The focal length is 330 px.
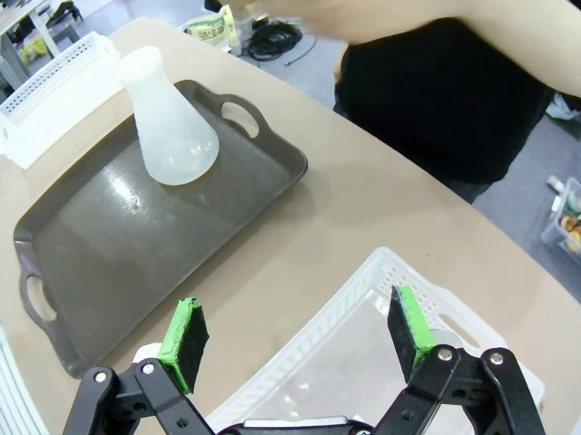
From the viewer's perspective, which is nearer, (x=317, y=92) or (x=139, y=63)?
(x=139, y=63)

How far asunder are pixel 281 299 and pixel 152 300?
15.0 cm

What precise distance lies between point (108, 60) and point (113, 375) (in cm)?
56.7

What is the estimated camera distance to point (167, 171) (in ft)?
1.27

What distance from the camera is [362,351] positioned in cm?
31.1

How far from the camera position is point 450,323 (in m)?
0.28

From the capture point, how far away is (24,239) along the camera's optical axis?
15.39 inches

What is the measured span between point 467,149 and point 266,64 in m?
1.60

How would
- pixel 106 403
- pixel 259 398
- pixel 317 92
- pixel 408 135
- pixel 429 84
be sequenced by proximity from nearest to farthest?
pixel 106 403 → pixel 259 398 → pixel 429 84 → pixel 408 135 → pixel 317 92

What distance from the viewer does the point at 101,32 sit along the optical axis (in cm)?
232.6

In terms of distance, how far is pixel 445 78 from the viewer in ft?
1.14

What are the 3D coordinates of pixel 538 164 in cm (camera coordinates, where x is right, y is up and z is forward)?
(125.0, 31.1, 130.6)

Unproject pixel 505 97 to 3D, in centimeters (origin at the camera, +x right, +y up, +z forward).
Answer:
(25.9, 15.6, 31.7)

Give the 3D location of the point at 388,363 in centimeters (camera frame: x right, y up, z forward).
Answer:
(9.8, -13.9, 30.3)

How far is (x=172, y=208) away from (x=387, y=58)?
1.128 feet

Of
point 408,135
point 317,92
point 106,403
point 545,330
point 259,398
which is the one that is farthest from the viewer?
point 317,92

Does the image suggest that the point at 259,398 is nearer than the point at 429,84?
Yes

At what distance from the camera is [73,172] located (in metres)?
0.42

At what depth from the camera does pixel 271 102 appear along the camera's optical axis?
47.2 centimetres

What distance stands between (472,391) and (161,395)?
9.8cm

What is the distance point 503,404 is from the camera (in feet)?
0.23

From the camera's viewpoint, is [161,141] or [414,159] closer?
[161,141]

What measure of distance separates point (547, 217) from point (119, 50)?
1.72 m
